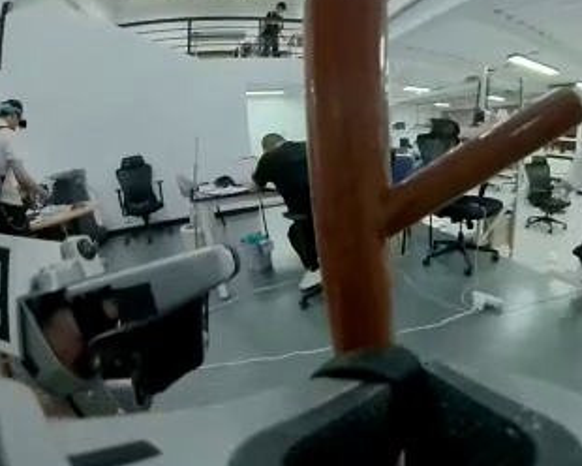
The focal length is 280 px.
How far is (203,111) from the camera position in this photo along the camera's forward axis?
14.941 feet

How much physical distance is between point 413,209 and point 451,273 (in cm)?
226.9

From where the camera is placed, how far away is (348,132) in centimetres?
9.7

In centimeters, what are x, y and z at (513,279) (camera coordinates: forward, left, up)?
(169.3, -165.9, -38.7)

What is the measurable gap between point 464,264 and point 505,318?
0.81 metres

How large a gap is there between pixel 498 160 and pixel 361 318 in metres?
0.09

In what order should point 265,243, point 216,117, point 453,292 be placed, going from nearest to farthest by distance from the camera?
point 453,292
point 265,243
point 216,117

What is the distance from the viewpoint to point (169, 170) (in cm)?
459.7

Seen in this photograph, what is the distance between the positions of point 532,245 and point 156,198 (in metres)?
5.36

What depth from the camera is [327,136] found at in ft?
0.33

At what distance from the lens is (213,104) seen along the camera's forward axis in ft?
14.96

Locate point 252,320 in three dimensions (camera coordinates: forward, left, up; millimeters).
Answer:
(1966, 273, -576)

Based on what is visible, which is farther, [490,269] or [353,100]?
[490,269]

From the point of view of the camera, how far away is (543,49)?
97.24 inches

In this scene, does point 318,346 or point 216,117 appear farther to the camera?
point 216,117

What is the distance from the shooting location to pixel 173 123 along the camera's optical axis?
4.51 meters

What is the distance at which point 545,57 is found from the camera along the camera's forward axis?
8.972 feet

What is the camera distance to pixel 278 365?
4.954 ft

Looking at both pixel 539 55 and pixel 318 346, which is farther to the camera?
pixel 539 55

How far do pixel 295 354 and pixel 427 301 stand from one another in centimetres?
92.0

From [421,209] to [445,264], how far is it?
2420 millimetres

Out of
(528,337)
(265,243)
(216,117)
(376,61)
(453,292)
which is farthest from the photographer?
(216,117)

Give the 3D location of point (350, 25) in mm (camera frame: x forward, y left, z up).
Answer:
(87, -15, 73)
